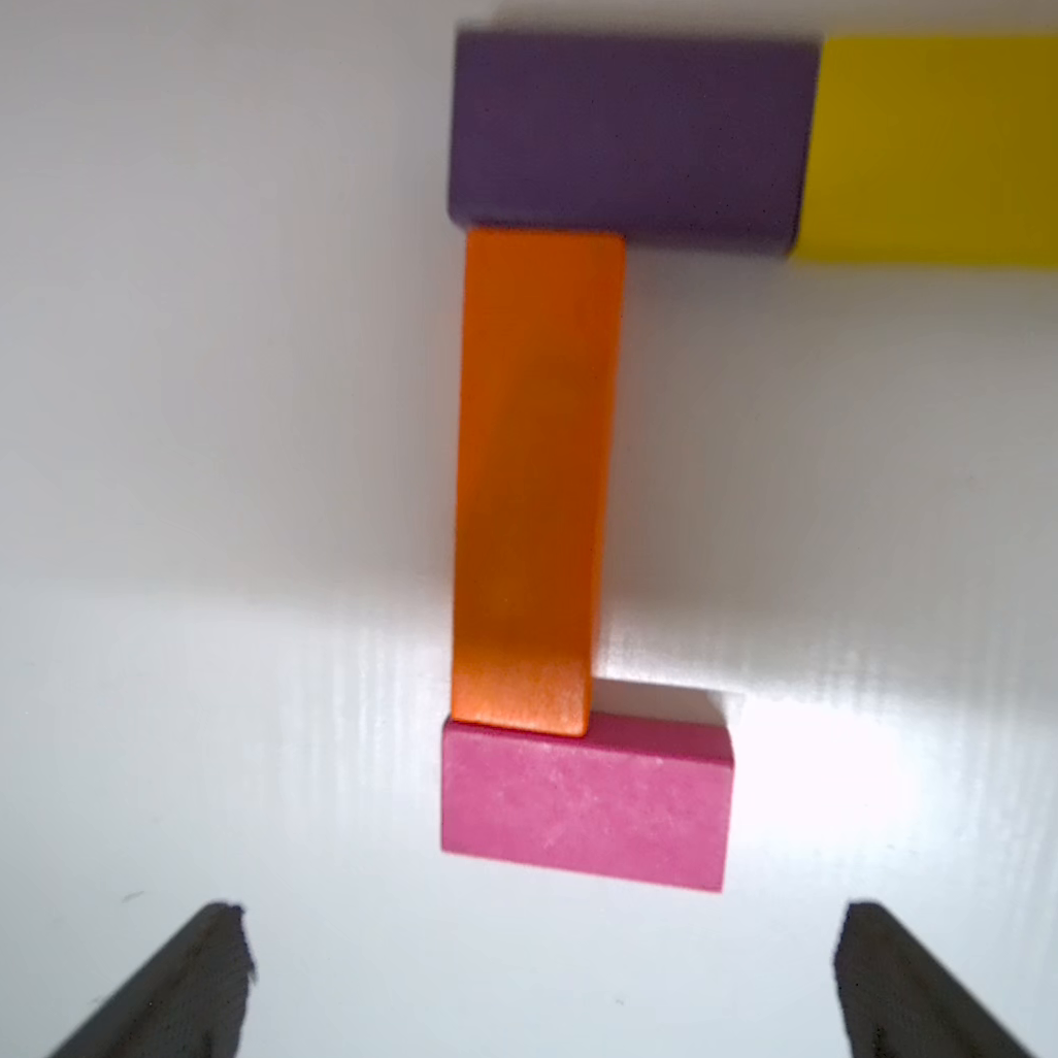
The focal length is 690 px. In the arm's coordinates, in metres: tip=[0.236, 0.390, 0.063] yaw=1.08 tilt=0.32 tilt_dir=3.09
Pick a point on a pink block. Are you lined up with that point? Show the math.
Pink block: pixel (609, 803)
Where the gripper would land: (567, 787)
Error right in the picture ≈ 0.008 m
Error up in the picture ≈ -0.002 m
Picture right, in the arm's axes = (cos(yaw), sin(yaw)) = (cos(1.08), sin(1.08)) = (0.471, 0.882)
Picture up, in the arm's axes = (-sin(yaw), cos(yaw)) = (-0.882, 0.471)
Move = error right * picture right + error up * picture up = 0.008 * (0.471, 0.882) + (-0.002) * (-0.882, 0.471) = (0.006, 0.006) m
Goal = tip + move = (0.236, 0.390) + (0.006, 0.006) = (0.242, 0.396) m
Distance to move = sqrt(0.006^2 + 0.006^2) = 0.008 m
Lined up (within 0.02 m)? 0.008 < 0.02, so yes
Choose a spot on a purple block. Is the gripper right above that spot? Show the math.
Purple block: pixel (637, 137)
Where the gripper would land: (567, 787)
Error right in the picture ≈ 0.009 m
Error up in the picture ≈ 0.112 m
Picture right, in the arm's axes = (cos(yaw), sin(yaw)) = (cos(1.08), sin(1.08)) = (0.471, 0.882)
Picture up, in the arm's axes = (-sin(yaw), cos(yaw)) = (-0.882, 0.471)
Move = error right * picture right + error up * picture up = 0.009 * (0.471, 0.882) + 0.112 * (-0.882, 0.471) = (-0.095, 0.061) m
Goal = tip + move = (0.236, 0.390) + (-0.095, 0.061) = (0.141, 0.451) m
Distance to move = sqrt((-0.095)^2 + 0.061^2) = 0.113 m
Lined up (within 0.02 m)? 0.113 >= 0.02, so no
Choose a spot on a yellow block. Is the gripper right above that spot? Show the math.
Yellow block: pixel (994, 150)
Where the gripper would land: (567, 787)
Error right in the picture ≈ 0.067 m
Error up in the picture ≈ 0.108 m
Picture right, in the arm's axes = (cos(yaw), sin(yaw)) = (cos(1.08), sin(1.08)) = (0.471, 0.882)
Picture up, in the arm's axes = (-sin(yaw), cos(yaw)) = (-0.882, 0.471)
Move = error right * picture right + error up * picture up = 0.067 * (0.471, 0.882) + 0.108 * (-0.882, 0.471) = (-0.064, 0.110) m
Goal = tip + move = (0.236, 0.390) + (-0.064, 0.110) = (0.172, 0.500) m
Distance to move = sqrt((-0.064)^2 + 0.110^2) = 0.127 m
Lined up (within 0.02 m)? 0.127 >= 0.02, so no
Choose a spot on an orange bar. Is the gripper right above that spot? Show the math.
Orange bar: pixel (540, 292)
Where the gripper would land: (567, 787)
Error right in the picture ≈ -0.006 m
Error up in the picture ≈ 0.088 m
Picture right, in the arm's axes = (cos(yaw), sin(yaw)) = (cos(1.08), sin(1.08)) = (0.471, 0.882)
Picture up, in the arm's axes = (-sin(yaw), cos(yaw)) = (-0.882, 0.471)
Move = error right * picture right + error up * picture up = -0.006 * (0.471, 0.882) + 0.088 * (-0.882, 0.471) = (-0.080, 0.036) m
Goal = tip + move = (0.236, 0.390) + (-0.080, 0.036) = (0.156, 0.426) m
Distance to move = sqrt((-0.080)^2 + 0.036^2) = 0.088 m
Lined up (within 0.02 m)? 0.088 >= 0.02, so no
